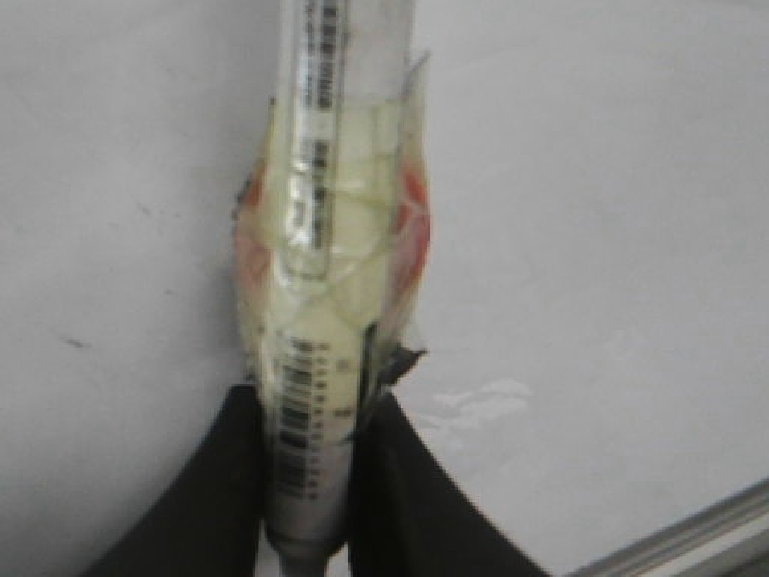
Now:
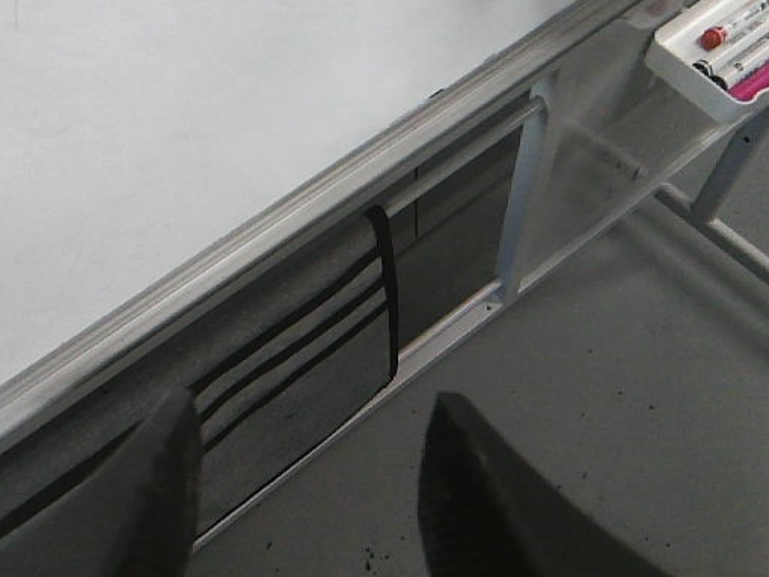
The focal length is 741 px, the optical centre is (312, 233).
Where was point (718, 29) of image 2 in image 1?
out of view
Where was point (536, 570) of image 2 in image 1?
on the gripper
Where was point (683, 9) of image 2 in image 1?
out of view
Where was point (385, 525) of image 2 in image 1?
out of view
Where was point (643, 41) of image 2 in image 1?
out of view
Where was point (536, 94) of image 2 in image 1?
out of view
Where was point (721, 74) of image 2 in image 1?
out of view
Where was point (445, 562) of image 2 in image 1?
on the gripper
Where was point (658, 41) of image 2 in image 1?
out of view
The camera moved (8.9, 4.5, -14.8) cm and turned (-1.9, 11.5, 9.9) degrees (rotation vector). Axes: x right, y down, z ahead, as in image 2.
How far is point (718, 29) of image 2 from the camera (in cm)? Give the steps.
Match in image 1: out of view, so can't triangulate
Depth by eye ≈ 54.7 cm
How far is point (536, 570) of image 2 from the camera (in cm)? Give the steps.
Match in image 1: it moves with the camera, so can't triangulate
Depth by eye ≈ 7.0 cm
